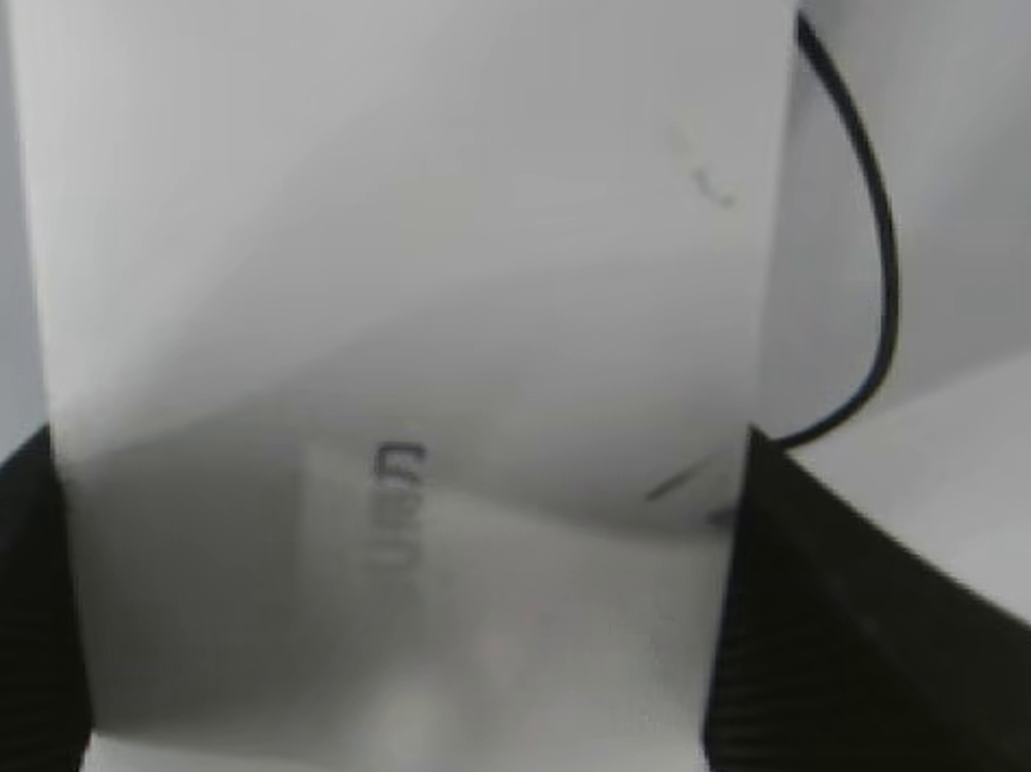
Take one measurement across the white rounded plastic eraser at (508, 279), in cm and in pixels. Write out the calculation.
Actual size ≈ 6.1 cm
Opposite edges: (38, 279), (764, 279)
Size in the image = 764 - 38 = 726 px
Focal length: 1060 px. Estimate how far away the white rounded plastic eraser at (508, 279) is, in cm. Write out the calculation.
Distance = focal length · actual size / size in the image = 1060 · 6.1 / 726 = 8.9 cm
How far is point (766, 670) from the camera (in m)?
0.089
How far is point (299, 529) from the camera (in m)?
0.095
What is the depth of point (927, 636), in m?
0.074
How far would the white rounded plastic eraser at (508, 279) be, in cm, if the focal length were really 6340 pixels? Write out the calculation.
Distance = focal length · actual size / size in the image = 6340 · 6.1 / 726 = 53.3 cm
